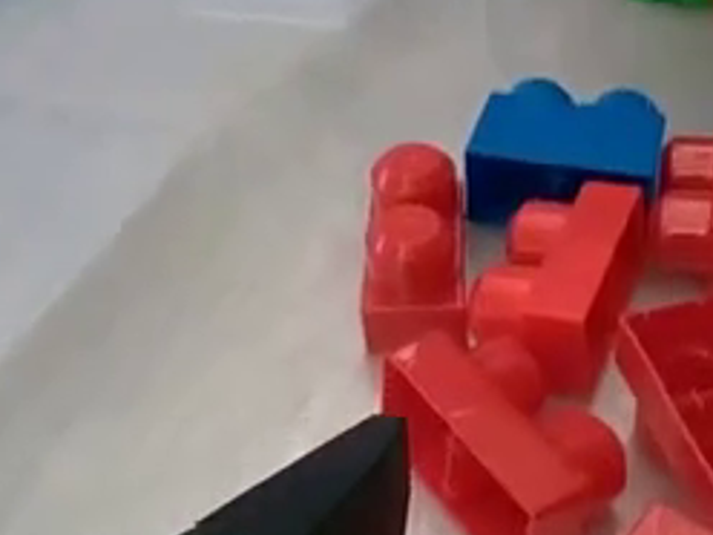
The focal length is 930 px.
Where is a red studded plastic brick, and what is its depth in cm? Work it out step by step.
Position in the image: (415, 222)
Edge pixels: (367, 249), (462, 246)
Apparent span = √((462 − 367)² + (249 − 246)²) = 95 px
Actual span ≈ 2.8 cm
Distance from the camera = focal length × actual span ÷ apparent span = 930 × 2.8 ÷ 95 = 27.4 cm
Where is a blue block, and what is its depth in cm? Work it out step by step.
Position in the image: (550, 142)
Edge pixels: (467, 151), (659, 151)
Apparent span = 659 − 467 = 192 px
Actual span ≈ 6.3 cm
Distance from the camera = focal length × actual span ÷ apparent span = 930 × 6.3 ÷ 192 = 30.5 cm
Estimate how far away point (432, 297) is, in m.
0.276
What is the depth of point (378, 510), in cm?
9.1
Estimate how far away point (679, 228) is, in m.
0.290
